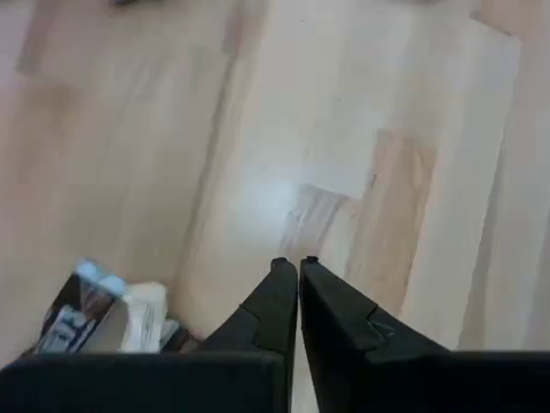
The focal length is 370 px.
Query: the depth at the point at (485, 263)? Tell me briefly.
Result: Approximately 25.0 cm.
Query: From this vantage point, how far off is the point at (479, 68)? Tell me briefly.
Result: Roughly 25.6 cm from the viewpoint.
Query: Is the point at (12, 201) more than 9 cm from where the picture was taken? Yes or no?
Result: Yes
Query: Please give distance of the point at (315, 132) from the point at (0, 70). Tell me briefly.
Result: Roughly 18.8 cm.
